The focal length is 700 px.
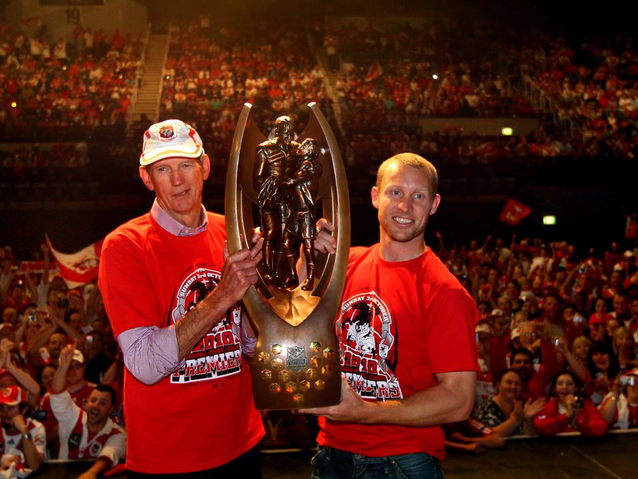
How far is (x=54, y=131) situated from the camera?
1491 cm

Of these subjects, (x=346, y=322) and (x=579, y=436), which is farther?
(x=579, y=436)

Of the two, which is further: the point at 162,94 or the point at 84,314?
the point at 162,94

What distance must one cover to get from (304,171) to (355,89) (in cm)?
1669

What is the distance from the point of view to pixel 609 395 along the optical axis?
18.0ft

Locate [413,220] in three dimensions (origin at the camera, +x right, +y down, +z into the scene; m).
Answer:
(0.31, -0.06, 2.32)

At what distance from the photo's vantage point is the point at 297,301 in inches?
88.8

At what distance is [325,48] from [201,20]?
399cm

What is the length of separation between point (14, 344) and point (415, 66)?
54.2 ft

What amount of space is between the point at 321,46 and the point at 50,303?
51.3 ft

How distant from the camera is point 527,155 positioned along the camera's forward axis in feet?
47.9

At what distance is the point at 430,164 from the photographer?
2.47 m

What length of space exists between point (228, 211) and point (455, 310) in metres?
0.79

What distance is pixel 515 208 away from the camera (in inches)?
469

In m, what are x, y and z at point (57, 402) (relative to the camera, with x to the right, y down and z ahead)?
(-1.86, 1.16, 4.91)

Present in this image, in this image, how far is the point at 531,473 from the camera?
4.48m

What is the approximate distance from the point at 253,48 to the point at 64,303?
14809 mm

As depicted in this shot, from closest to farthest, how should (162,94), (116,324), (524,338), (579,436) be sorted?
(116,324), (579,436), (524,338), (162,94)

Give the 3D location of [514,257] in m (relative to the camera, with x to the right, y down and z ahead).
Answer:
(3.17, 0.30, 11.48)

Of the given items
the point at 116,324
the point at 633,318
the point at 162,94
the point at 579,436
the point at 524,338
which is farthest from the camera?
the point at 162,94

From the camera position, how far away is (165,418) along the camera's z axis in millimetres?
2323

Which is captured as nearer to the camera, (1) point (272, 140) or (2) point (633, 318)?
(1) point (272, 140)

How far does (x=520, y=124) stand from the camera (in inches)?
697
